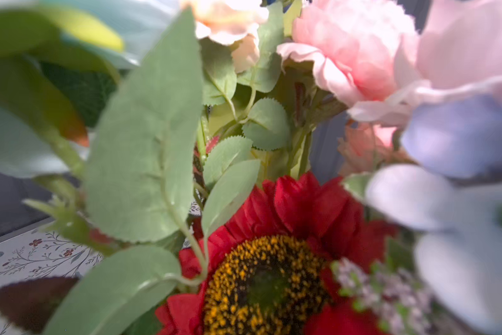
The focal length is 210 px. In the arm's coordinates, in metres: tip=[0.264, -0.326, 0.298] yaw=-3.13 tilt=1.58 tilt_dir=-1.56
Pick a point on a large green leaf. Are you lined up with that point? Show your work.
Large green leaf: pixel (118, 291)
Going straight down, the gripper lands: below the picture
Offset right in the picture ≈ -0.033 m
Offset up in the picture ≈ -0.024 m (measured parallel to the ground, though from here the point appears above the landing spot)
Picture right, in the arm's axes = (cos(yaw), sin(yaw)) = (cos(-3.13), sin(-3.13)) = (-1.000, -0.012)
Picture up, in the arm's axes = (-sin(yaw), cos(yaw)) = (0.012, -1.000)
Move = offset right * picture right + offset up * picture up = -0.033 * (-1.000, -0.012) + (-0.024) * (0.012, -1.000) = (0.033, 0.024) m
Goal = tip + move = (0.264, -0.326) + (0.033, 0.024) = (0.297, -0.302) m
Distance to move = sqrt(0.033^2 + 0.024^2) = 0.041 m
Lined up (within 0.02 m)? 0.041 >= 0.02, so no
